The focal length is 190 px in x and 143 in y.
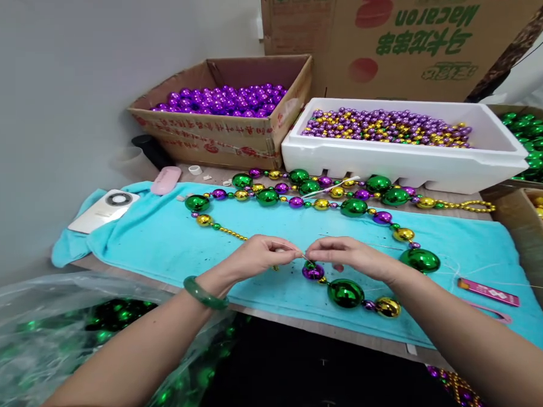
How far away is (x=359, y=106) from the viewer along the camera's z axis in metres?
0.60

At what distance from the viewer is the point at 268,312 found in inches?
12.69

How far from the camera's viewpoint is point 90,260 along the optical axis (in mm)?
432

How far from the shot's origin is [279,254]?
0.26 metres

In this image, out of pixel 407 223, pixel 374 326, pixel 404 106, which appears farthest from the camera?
pixel 404 106

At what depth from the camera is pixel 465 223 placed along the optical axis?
415 mm

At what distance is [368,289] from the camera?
33.1 cm

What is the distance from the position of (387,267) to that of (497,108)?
1.23m

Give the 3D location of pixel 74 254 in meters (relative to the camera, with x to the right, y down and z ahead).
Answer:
(-0.458, 0.159, 0.444)

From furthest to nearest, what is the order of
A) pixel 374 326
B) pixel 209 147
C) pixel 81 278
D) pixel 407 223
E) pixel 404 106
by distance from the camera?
pixel 404 106 > pixel 209 147 > pixel 407 223 > pixel 81 278 > pixel 374 326

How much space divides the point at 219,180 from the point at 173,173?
0.473ft

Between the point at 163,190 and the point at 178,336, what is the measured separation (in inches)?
17.83

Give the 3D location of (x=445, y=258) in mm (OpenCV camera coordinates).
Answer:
(348, 145, 367)

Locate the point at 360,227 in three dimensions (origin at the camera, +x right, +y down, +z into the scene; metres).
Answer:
(0.206, 0.075, 0.429)

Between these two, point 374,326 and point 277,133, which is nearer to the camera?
point 374,326

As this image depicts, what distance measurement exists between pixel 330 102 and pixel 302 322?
0.77m

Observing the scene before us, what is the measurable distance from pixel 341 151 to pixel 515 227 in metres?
0.43

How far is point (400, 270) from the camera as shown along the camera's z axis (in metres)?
0.23

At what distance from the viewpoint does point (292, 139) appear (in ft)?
1.55

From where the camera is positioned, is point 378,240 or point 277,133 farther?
point 277,133

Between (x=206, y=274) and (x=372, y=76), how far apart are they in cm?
90.7

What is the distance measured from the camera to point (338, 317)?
0.31 m
